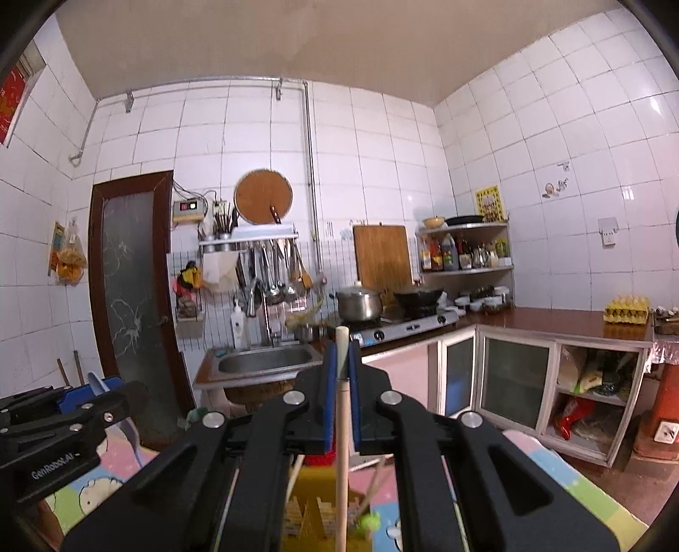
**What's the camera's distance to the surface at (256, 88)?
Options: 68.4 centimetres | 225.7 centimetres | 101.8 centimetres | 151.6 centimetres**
151.6 centimetres

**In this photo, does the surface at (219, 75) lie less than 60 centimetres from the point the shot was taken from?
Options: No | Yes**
No

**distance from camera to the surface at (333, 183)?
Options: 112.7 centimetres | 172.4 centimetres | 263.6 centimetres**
172.4 centimetres

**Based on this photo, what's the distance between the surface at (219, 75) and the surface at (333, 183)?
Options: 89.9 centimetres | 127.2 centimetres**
127.2 centimetres

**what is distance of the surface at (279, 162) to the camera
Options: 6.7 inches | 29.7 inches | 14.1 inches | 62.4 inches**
62.4 inches

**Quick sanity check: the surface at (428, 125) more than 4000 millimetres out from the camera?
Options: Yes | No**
No

